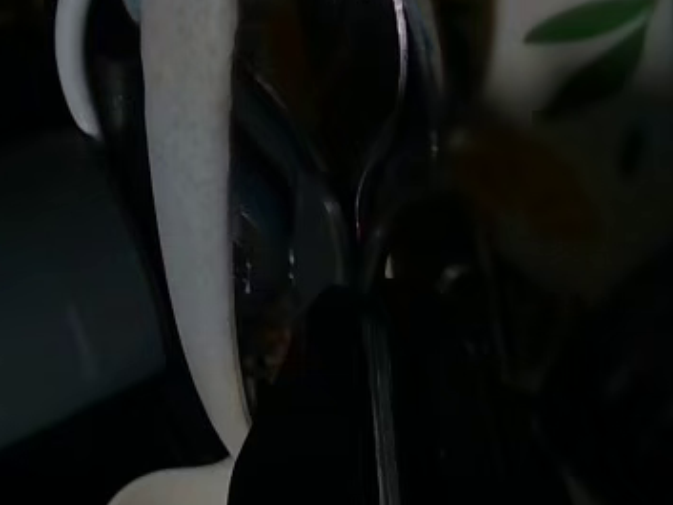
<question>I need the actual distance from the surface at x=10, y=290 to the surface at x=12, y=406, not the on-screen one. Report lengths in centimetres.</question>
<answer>4.4 centimetres.</answer>
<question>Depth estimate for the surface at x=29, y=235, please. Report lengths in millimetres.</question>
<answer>258 millimetres.</answer>
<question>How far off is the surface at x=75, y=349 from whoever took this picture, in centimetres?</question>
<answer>27.6 centimetres.</answer>
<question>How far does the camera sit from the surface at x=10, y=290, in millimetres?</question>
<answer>258 millimetres.</answer>
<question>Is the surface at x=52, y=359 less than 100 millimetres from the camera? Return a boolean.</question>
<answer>False</answer>
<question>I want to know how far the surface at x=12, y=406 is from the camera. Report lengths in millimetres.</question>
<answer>272 millimetres.</answer>
